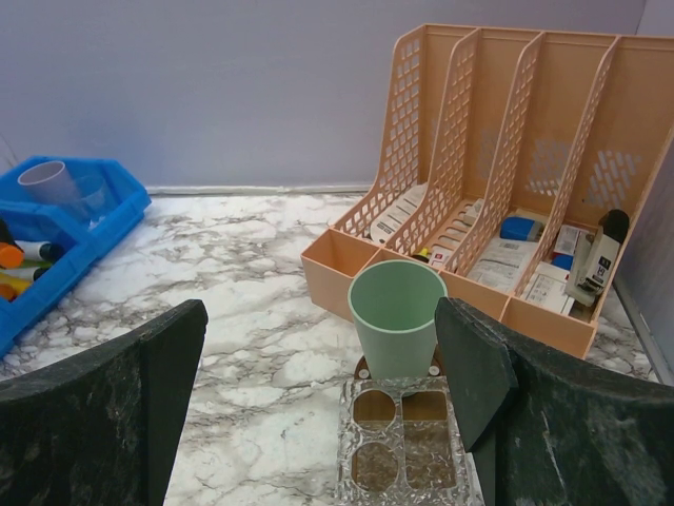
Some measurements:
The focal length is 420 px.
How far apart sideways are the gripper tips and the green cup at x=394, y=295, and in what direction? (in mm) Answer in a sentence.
For the fingers to line up with the green cup at x=394, y=295, the hand should shift 65 millimetres right.
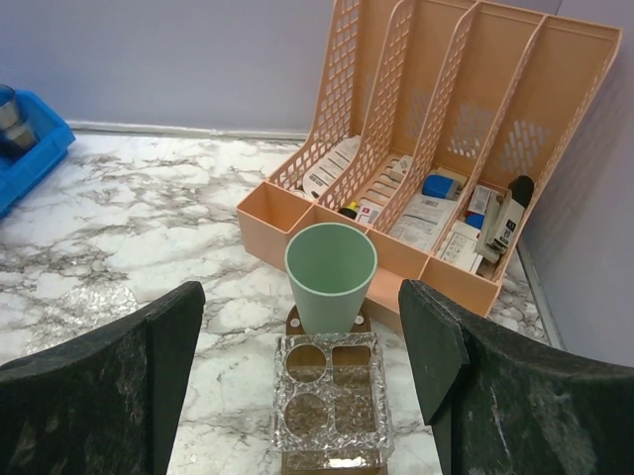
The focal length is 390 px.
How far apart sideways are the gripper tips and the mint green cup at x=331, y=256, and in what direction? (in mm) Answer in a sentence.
For the fingers to line up with the mint green cup at x=331, y=256, the hand should shift 23 millimetres right.
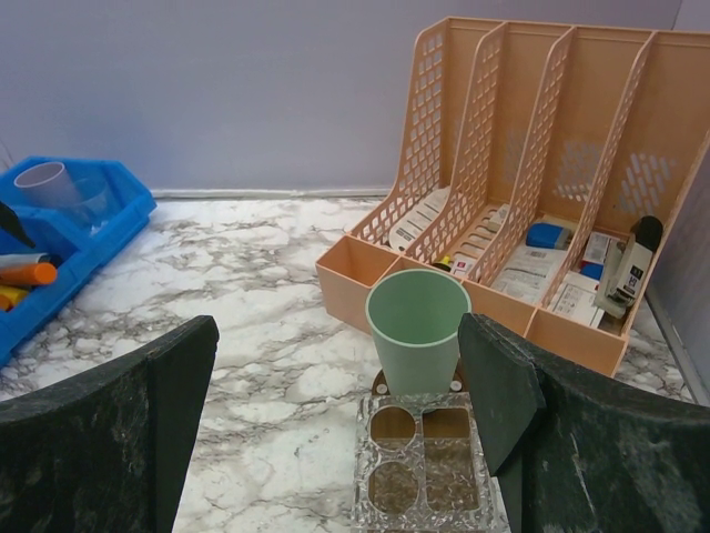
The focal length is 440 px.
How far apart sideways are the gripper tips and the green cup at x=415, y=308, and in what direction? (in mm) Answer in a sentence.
For the fingers to line up with the green cup at x=415, y=308, the hand should shift 65 millimetres right.
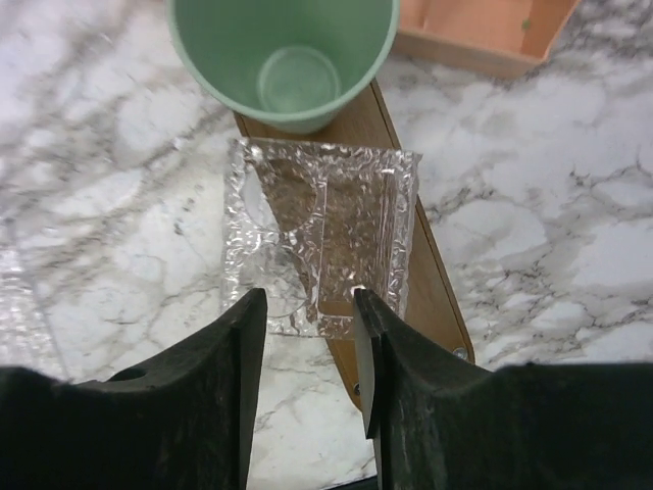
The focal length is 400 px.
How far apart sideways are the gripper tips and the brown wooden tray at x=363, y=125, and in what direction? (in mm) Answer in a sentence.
For the fingers to line up with the brown wooden tray at x=363, y=125, the hand should shift 34 millimetres right.
